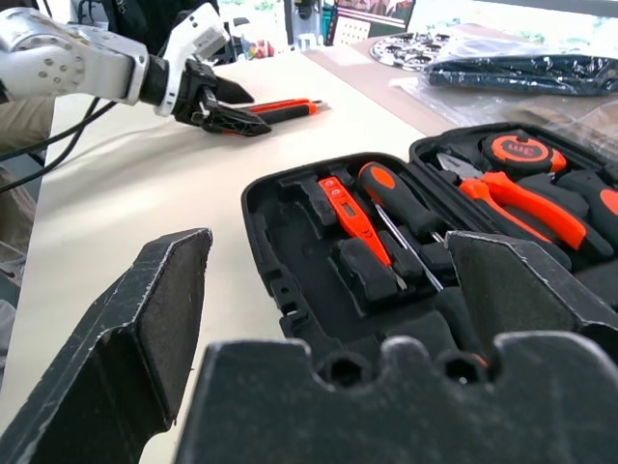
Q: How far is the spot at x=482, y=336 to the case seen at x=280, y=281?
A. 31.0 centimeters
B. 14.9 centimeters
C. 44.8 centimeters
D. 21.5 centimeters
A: B.
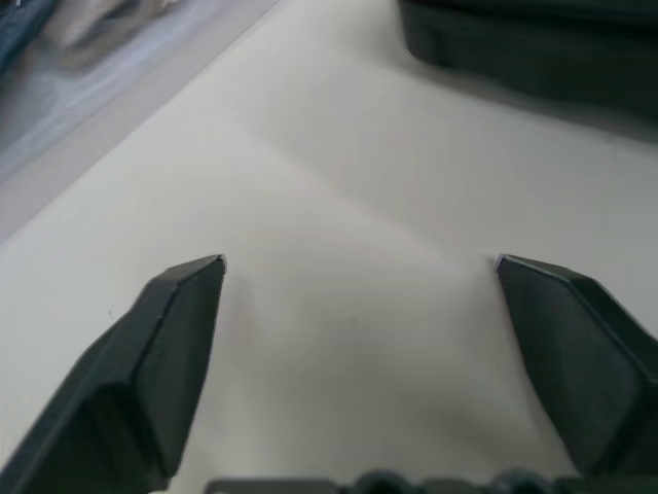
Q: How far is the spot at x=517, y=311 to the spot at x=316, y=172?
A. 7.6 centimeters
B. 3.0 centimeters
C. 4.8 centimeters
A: A.
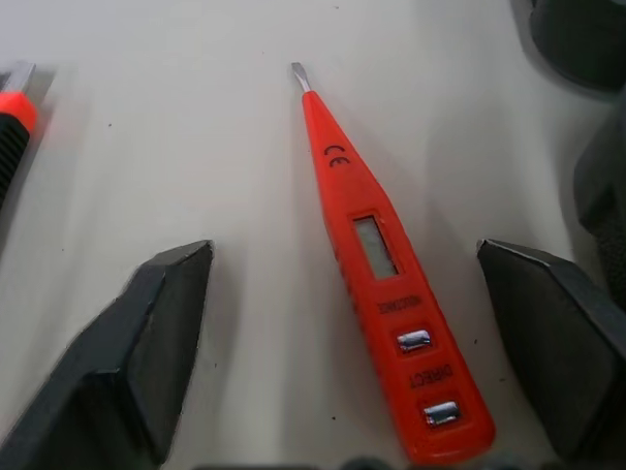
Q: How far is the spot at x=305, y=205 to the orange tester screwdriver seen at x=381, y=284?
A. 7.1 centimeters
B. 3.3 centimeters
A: B.
